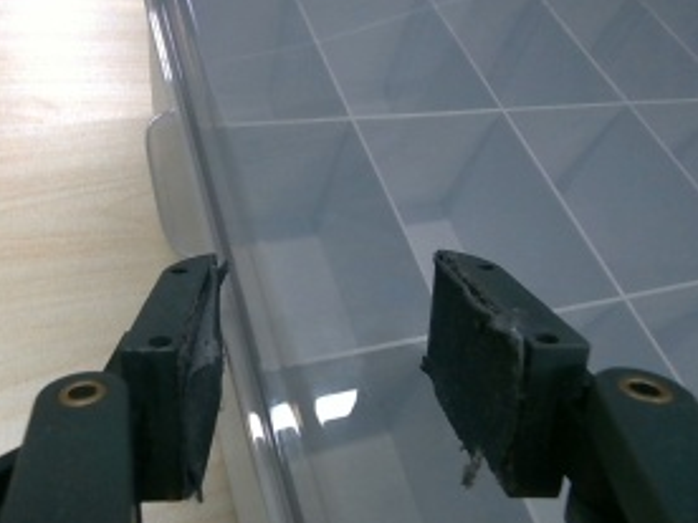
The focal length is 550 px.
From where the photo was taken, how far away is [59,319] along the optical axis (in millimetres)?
174

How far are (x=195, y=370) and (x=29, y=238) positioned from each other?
0.146 metres

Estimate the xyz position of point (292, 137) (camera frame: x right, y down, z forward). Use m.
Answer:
(-0.019, -0.040, 0.177)

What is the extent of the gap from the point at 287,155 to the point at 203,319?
103mm

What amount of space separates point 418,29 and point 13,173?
0.564 feet

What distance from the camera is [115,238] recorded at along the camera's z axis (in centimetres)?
19.7

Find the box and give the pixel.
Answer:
[507,145]

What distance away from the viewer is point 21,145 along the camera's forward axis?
0.671 ft

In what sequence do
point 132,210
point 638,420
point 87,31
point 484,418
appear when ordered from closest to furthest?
point 638,420 → point 484,418 → point 132,210 → point 87,31

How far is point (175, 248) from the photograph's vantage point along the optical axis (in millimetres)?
194

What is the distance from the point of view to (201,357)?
80mm

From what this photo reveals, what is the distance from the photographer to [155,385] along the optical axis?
0.069 m

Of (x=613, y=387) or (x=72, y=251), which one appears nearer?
(x=613, y=387)

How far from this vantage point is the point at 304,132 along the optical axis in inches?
7.00

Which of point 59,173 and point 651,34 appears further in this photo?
point 651,34

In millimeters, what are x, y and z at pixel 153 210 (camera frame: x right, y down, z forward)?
(-77, -20, 208)

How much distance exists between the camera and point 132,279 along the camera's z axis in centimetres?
19.1

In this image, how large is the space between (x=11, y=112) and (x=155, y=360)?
197 mm
